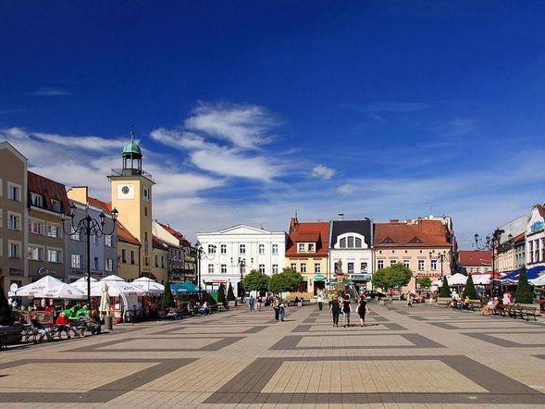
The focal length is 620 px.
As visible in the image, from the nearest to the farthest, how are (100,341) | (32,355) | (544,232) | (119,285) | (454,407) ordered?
1. (454,407)
2. (32,355)
3. (100,341)
4. (119,285)
5. (544,232)

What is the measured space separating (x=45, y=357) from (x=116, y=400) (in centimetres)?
798

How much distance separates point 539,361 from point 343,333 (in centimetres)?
1020

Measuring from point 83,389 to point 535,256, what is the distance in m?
58.3

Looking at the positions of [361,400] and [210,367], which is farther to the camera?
[210,367]

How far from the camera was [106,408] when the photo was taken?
10064 millimetres

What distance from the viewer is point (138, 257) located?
226 feet

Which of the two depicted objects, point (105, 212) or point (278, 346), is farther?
point (105, 212)

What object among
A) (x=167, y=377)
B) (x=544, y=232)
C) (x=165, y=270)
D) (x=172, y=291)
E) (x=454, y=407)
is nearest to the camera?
(x=454, y=407)

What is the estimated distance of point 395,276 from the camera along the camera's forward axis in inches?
2736

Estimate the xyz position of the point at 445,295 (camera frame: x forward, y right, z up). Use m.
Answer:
(56.89, 15.83, -8.34)

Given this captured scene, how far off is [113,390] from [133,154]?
5920 cm

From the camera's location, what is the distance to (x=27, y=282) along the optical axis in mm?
46670

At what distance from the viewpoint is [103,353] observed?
1835 centimetres

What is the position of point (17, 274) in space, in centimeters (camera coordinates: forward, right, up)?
(4520, -1855, -508)

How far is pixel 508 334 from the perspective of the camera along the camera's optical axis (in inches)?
857

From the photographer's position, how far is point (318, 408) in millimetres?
9703

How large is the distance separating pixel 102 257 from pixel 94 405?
166 feet

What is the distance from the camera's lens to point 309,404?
9976 mm

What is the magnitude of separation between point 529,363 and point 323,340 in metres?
8.25

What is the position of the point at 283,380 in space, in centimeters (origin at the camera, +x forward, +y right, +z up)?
(1238, 22, -351)

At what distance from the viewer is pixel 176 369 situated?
14369mm
